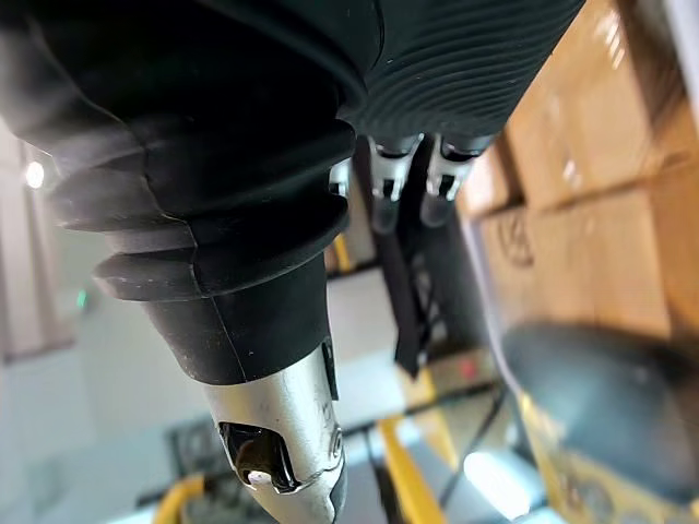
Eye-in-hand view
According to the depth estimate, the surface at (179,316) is 65 millimetres from the camera.
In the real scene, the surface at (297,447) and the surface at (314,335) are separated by 31 millimetres, point to point.
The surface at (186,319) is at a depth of 65 millimetres.
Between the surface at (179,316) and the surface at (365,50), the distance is 61 millimetres.
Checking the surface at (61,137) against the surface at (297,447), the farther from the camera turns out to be the surface at (297,447).
